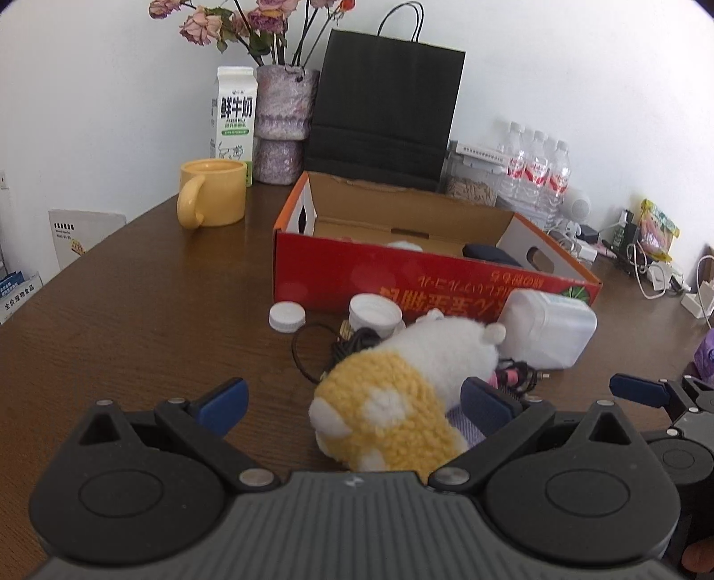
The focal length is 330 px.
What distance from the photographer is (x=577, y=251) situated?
0.587 meters

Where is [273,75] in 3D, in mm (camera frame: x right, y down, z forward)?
(-148, -406, 497)

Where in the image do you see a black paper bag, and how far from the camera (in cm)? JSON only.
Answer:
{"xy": [384, 107], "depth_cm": 53.6}

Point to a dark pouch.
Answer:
(489,254)

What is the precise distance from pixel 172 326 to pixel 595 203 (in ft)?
3.037

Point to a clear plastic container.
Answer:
(549, 330)

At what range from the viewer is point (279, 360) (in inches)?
9.18

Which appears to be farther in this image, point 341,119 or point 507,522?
point 341,119

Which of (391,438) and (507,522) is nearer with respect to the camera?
(507,522)

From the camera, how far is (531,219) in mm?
593

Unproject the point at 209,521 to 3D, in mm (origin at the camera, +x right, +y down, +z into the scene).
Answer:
(-25, 38, 44)

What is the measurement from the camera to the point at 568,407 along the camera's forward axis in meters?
0.230

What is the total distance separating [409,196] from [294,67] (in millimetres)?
332

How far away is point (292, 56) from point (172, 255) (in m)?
0.495

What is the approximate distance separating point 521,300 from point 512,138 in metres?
0.549

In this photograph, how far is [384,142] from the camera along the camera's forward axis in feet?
1.863

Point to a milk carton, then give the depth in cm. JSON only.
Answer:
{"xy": [234, 116], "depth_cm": 50.4}

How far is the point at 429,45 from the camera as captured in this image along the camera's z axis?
18.35 inches

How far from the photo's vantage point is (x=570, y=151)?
0.621 metres

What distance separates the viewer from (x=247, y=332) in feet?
0.832

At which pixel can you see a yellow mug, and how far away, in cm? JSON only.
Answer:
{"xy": [214, 192], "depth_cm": 38.5}

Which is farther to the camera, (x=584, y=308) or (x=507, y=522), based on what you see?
(x=584, y=308)
